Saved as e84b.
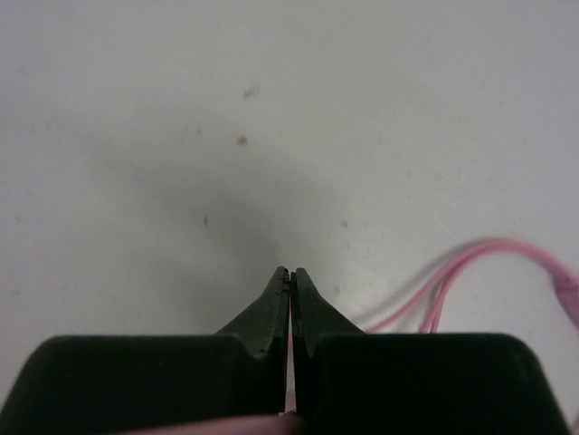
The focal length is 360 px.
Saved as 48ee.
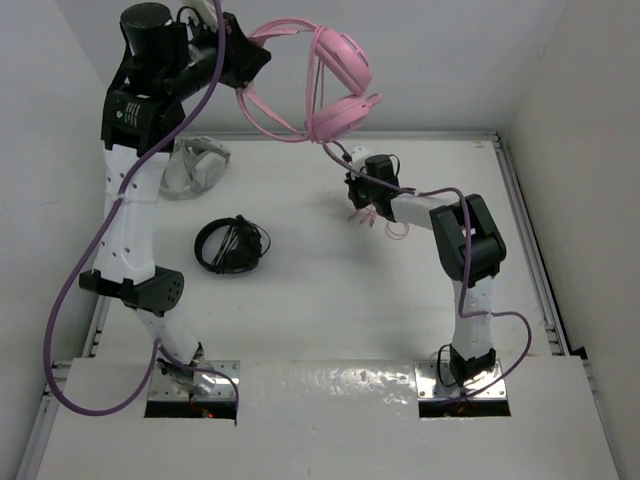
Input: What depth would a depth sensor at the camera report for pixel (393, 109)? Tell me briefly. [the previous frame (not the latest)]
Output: 0.192 metres from the camera.
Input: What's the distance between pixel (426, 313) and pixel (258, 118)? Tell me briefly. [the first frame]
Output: Roughly 0.136 metres in a straight line.
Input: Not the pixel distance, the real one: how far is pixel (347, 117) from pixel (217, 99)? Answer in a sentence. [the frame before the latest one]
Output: I get 0.071 metres.
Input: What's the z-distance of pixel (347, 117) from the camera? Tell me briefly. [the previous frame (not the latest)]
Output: Looks like 0.192 metres.
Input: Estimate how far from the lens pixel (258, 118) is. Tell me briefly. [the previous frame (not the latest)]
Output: 0.192 metres or so.
